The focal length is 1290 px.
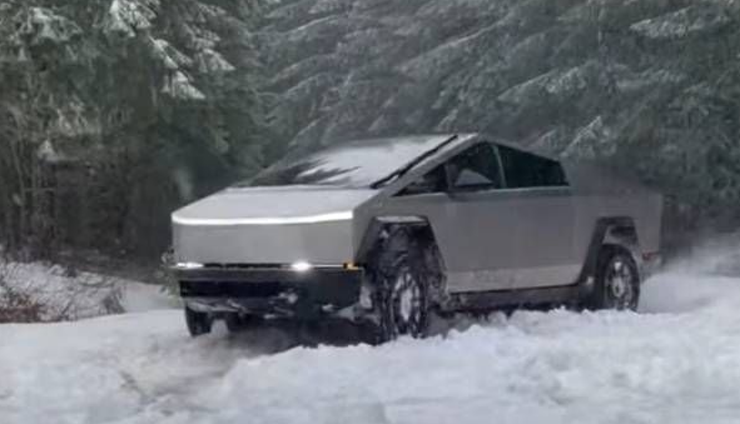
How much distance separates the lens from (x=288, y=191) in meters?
9.43

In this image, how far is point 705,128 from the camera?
19.7 metres

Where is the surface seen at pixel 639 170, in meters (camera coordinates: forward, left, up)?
(20.71, -4.34, 0.67)

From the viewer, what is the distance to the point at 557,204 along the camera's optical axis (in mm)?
10528

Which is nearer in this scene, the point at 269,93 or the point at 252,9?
the point at 252,9

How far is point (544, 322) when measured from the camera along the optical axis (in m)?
10.00

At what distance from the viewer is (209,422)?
6574 mm

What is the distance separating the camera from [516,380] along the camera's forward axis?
7.44 metres

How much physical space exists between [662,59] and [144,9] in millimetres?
8109

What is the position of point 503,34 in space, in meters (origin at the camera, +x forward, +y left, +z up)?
(25.06, -2.61, 3.46)

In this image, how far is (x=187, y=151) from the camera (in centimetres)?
2519

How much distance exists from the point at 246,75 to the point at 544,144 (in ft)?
24.5

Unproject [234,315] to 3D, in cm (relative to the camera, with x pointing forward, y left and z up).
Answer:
(951, 100, -77)

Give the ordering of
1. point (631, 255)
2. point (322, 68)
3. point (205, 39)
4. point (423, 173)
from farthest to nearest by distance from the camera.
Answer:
point (322, 68), point (205, 39), point (631, 255), point (423, 173)

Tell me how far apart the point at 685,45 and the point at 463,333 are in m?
12.1

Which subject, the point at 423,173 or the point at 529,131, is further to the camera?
the point at 529,131

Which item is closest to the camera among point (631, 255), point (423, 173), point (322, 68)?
point (423, 173)

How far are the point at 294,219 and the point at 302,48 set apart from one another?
81.1ft

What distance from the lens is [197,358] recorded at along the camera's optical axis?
8797mm

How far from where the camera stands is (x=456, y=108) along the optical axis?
2568 centimetres

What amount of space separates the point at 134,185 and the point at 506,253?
16.0m

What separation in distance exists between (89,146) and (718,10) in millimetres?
9776

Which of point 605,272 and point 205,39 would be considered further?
point 205,39
